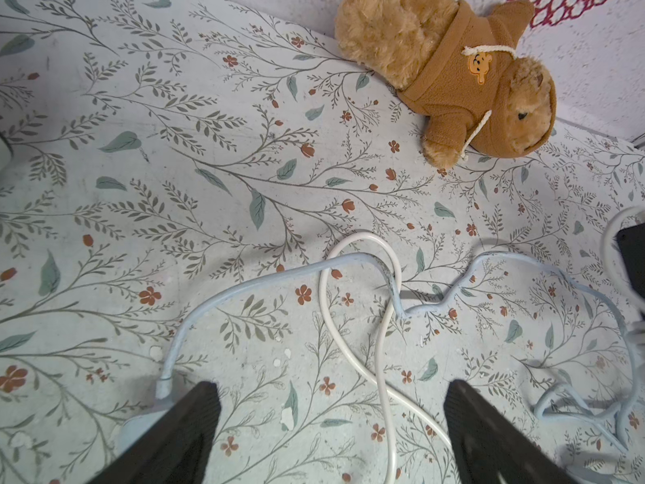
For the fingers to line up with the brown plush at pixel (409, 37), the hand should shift 75 mm to the right.
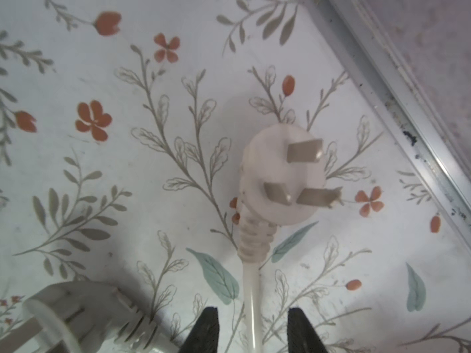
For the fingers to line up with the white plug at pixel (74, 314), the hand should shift 73 mm to the left.
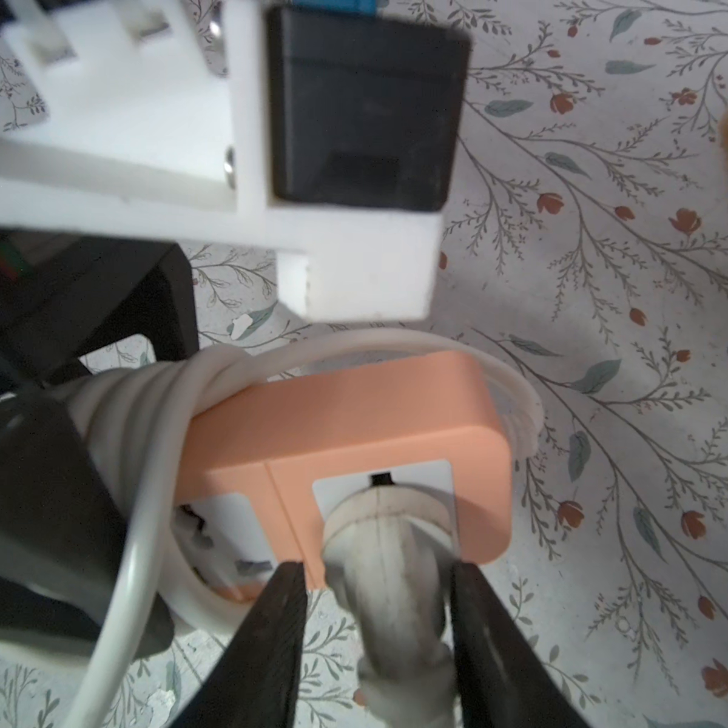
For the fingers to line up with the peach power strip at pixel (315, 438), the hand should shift 15 mm to the left.
